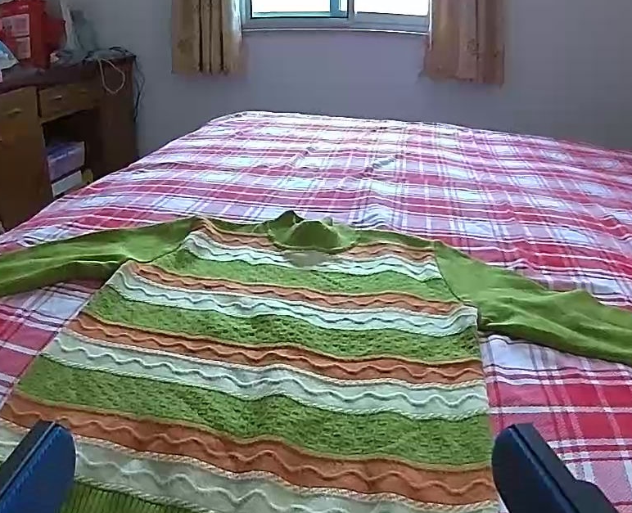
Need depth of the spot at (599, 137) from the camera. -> 201.1 cm.
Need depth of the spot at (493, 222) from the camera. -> 72.4 cm.
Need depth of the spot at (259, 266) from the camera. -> 57.2 cm.
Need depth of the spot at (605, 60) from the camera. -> 187.4 cm.
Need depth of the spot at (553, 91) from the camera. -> 199.2 cm.
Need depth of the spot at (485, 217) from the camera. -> 74.8 cm.
